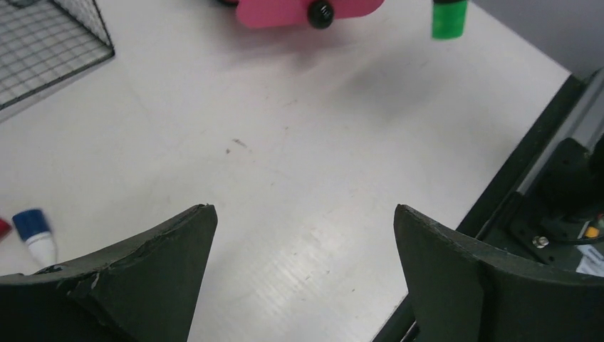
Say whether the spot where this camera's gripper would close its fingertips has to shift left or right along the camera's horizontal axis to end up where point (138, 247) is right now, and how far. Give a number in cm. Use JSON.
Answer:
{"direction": "left", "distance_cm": 4.8}

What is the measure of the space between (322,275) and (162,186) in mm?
181

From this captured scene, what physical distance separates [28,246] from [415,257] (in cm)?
30.5

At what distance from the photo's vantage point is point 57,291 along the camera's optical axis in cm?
5.6

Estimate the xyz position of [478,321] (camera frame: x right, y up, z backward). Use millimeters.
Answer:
(42, -36, -75)

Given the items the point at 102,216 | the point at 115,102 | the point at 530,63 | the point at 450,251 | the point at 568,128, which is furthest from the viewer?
the point at 530,63

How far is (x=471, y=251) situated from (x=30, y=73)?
44.4 cm

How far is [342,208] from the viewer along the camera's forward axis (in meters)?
0.331

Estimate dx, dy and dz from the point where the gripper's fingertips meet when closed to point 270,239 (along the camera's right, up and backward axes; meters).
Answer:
(-0.034, -0.045, -0.154)

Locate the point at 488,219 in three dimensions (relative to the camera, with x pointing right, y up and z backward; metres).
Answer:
(0.211, -0.052, -0.356)

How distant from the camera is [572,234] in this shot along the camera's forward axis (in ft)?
1.161

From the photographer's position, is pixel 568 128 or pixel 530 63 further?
pixel 530 63

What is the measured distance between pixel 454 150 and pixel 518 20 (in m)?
0.364

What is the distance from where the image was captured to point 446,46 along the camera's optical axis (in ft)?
1.554

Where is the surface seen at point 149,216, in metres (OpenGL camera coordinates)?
(-0.150, -0.040, -0.293)

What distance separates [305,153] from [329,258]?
0.389 ft

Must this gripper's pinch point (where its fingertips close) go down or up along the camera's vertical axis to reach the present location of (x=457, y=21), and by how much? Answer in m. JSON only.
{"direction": "up", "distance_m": 0.144}

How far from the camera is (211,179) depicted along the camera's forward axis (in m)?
0.318

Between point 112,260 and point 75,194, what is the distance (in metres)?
0.268

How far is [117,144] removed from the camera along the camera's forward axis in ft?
1.036

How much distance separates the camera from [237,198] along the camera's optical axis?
1.034ft

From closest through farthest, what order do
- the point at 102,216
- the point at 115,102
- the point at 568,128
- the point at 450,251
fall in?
the point at 450,251 < the point at 102,216 < the point at 115,102 < the point at 568,128

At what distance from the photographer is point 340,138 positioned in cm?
36.8

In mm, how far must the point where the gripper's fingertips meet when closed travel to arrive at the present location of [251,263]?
164

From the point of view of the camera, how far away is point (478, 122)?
1.368 ft

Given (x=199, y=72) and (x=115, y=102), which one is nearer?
(x=115, y=102)

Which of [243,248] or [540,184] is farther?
[540,184]
